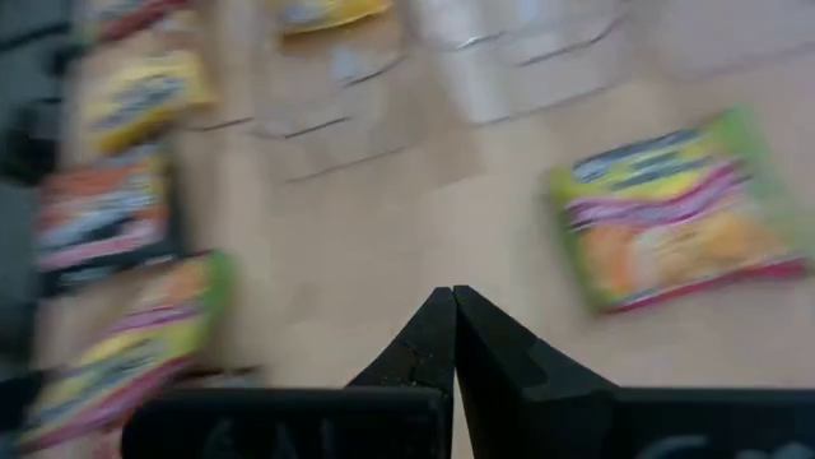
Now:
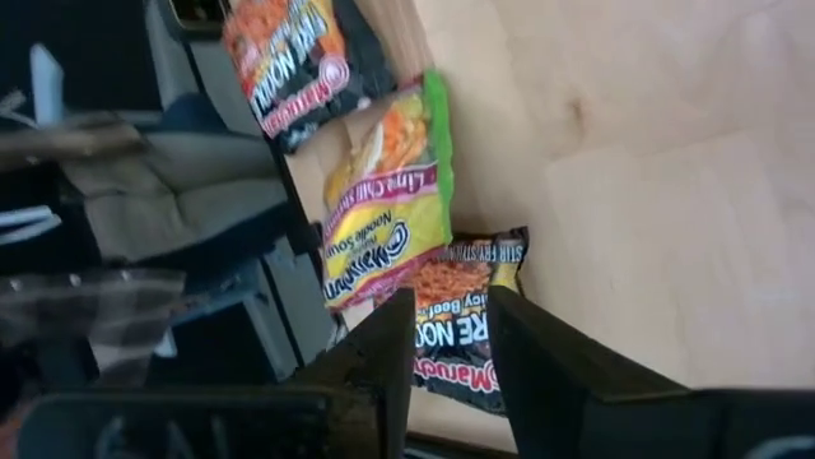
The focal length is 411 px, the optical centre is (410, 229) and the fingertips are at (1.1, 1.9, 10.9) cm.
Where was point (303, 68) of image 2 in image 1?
[118, 224]
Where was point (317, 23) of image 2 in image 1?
[150, 197]
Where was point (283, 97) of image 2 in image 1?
[85, 241]
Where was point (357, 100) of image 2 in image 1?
[163, 254]
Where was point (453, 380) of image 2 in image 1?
out of view
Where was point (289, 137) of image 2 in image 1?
[77, 272]
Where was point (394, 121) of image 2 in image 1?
[185, 275]
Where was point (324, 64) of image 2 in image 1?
[140, 225]
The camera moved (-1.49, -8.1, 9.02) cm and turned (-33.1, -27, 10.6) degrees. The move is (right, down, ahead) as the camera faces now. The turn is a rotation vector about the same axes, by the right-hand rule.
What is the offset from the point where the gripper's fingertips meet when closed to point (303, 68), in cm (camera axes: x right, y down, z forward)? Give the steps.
Same point in image 1: (118, 224)
Lens distortion: small
Corrected for the turn = (118, 224) rotated by (33.1, 27, -10.6) degrees = (313, 19)
Disparity in y = 19 − 68 = -49 px
Pixels from centre = 19 − 229 = -210 px
Depth = (focal length × move down − pixels from centre × move ahead) ÷ disparity = (411 × (-8.1) − (-210) × 9.02) ÷ (-49) = (-3329.1 − (-1894.2)) ÷ (-49) = -1434.9 ÷ (-49) = 29.3 cm
Right of the camera = (x − centre x) × depth ÷ focal length = (303 − 410) × 29.3 ÷ 411 = -7.6 cm
Down from the camera = (y − centre y) × depth ÷ focal length = (68 − 229) × 29.3 ÷ 411 = -11.5 cm
From the fingertips = (right, down, depth) − fingertips = (-7.6, -11.5, 29.3) − (1.1, 1.9, 10.9) = (-8.7, -13.4, 18.4) cm
Is that point where the fingertips would close? no
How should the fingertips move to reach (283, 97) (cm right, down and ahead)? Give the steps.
Same point in image 1: (85, 241)
Lens distortion: small
Corrected for the turn = (85, 241) rotated by (33.1, 27, -10.6) degrees = (297, 43)
Disparity in y = 43 − 97 = -54 px
Pixels from centre = 43 − 229 = -186 px
Depth = (focal length × move down − pixels from centre × move ahead) ÷ disparity = (411 × (-8.1) − (-186) × 9.02) ÷ (-54) = (-3329.1 − (-1677.72)) ÷ (-54) = -1651.38 ÷ (-54) = 30.6 cm
Right of the camera = (x − centre x) × depth ÷ focal length = (283 − 410) × 30.6 ÷ 411 = -9.5 cm
Down from the camera = (y − centre y) × depth ÷ focal length = (97 − 229) × 30.6 ÷ 411 = -9.8 cm
From the fingertips = (right, down, depth) − fingertips = (-9.5, -9.8, 30.6) − (1.1, 1.9, 10.9) = (-10.6, -11.7, 19.7) cm
Is that point where the fingertips would close? no
